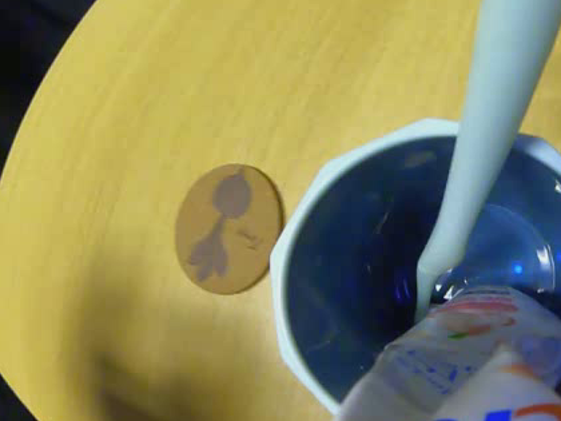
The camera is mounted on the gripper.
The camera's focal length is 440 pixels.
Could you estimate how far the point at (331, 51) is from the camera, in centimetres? I'd say 26.9 centimetres.
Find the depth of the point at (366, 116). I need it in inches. Approximately 9.5 inches.
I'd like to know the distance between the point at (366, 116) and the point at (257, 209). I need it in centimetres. Around 9.1 centimetres, point to point.
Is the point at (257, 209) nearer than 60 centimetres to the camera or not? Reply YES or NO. YES
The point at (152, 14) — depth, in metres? Estimated at 0.416 metres.
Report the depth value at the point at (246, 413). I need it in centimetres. Roughly 24.3 centimetres.
